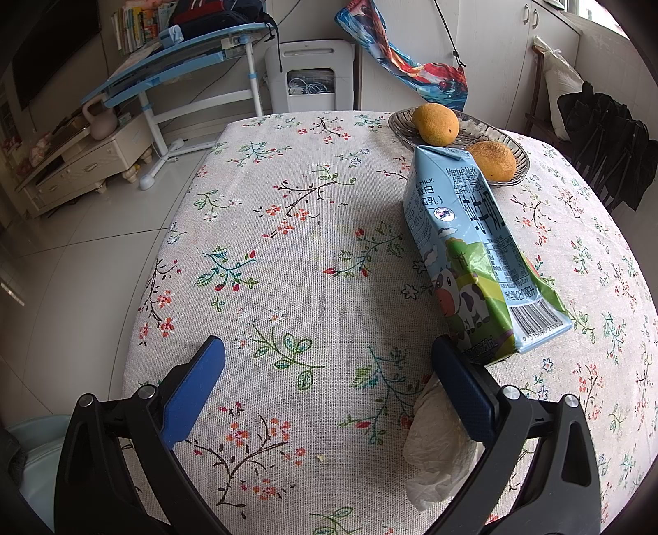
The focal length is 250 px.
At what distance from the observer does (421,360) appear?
106 mm

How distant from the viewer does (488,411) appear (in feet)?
0.18

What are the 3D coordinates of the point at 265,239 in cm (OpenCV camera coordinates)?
(-3.7, -1.6, 14.8)

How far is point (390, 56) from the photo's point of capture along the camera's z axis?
2.262 feet

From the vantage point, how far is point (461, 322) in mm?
96

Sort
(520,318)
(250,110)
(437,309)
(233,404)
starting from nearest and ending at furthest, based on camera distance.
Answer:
1. (520,318)
2. (233,404)
3. (437,309)
4. (250,110)

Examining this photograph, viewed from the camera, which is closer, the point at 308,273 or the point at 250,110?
the point at 308,273

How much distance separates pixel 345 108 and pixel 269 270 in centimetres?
105.7

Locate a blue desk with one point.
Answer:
(172,61)

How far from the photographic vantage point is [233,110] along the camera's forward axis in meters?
1.08

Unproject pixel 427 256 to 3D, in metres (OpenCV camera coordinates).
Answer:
(0.050, -0.005, 0.120)

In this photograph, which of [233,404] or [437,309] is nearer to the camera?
[233,404]

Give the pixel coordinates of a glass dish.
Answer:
(514, 142)

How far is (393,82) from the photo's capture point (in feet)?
2.71

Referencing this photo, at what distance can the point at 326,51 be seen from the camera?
72.4 cm

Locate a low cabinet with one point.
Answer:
(82, 164)

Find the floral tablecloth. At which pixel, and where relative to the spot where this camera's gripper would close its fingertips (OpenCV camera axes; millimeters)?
[288, 255], offset (-22, -41, 10)

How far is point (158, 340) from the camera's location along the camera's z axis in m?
0.11

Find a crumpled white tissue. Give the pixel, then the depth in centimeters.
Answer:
[440,444], 7.0 centimeters

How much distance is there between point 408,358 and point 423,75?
1.08 meters

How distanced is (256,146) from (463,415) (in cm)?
24.6

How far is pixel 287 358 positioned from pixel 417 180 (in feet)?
0.36
